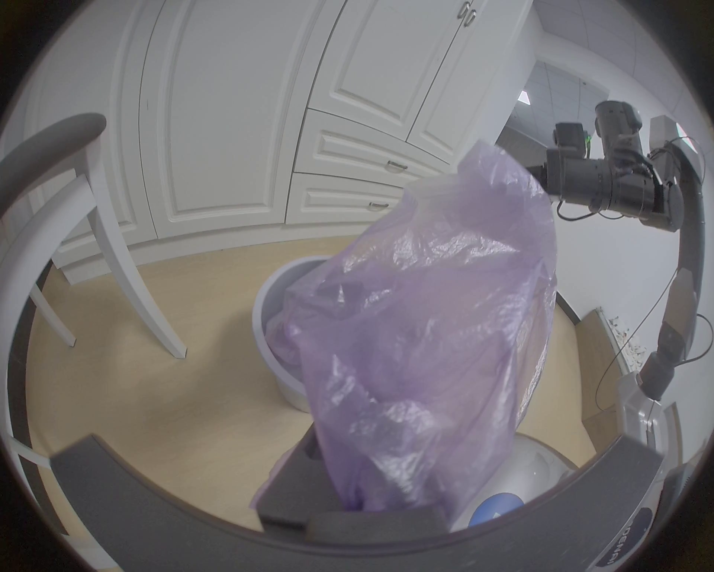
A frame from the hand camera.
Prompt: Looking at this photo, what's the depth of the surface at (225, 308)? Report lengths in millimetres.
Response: Approximately 432 mm.

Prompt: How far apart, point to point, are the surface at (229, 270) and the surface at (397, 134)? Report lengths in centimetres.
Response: Around 72.3 cm, point to point.

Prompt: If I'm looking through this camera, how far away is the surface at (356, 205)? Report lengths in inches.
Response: Depth: 29.1 in.

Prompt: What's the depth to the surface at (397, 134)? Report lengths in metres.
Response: About 0.564 m.

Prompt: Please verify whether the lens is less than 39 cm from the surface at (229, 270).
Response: No

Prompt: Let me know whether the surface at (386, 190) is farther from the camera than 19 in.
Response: Yes

